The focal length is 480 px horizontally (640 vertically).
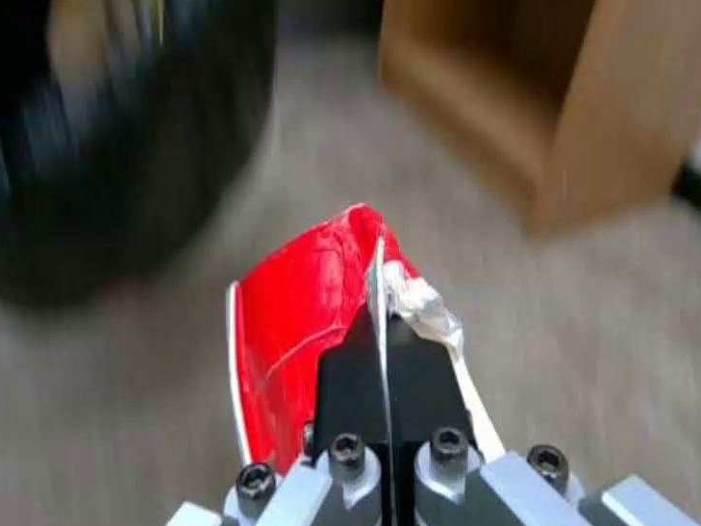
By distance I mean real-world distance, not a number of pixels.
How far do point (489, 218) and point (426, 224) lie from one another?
9.9 cm

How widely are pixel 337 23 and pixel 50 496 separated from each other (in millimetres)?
860

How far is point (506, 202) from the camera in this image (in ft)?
2.165

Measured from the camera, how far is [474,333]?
50.9cm

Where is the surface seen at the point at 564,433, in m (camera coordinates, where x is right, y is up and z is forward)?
(0.195, -0.117, 0.431)

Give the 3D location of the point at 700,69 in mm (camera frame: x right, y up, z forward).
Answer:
(449, 186, 618)

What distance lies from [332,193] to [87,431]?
0.391m

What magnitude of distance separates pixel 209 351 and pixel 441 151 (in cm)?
49.7

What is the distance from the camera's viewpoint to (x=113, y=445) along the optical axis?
1.212 feet

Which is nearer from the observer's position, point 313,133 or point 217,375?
point 217,375

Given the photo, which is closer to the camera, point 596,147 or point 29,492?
point 29,492

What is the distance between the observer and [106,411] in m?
0.389

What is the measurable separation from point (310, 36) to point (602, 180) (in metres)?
0.607

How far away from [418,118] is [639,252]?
1.291ft

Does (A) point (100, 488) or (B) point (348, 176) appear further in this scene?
(B) point (348, 176)

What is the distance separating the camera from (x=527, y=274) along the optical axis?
59.1 cm

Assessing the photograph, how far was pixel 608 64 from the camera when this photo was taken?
1.724 ft

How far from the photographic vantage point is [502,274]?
1.920 feet

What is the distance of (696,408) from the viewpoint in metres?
0.472

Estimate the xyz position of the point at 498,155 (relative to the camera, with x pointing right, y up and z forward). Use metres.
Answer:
(0.205, 0.112, 0.667)

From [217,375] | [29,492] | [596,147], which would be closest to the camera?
[29,492]

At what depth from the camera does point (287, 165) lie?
71.2cm

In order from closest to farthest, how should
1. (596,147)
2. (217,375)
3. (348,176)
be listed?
(217,375), (596,147), (348,176)
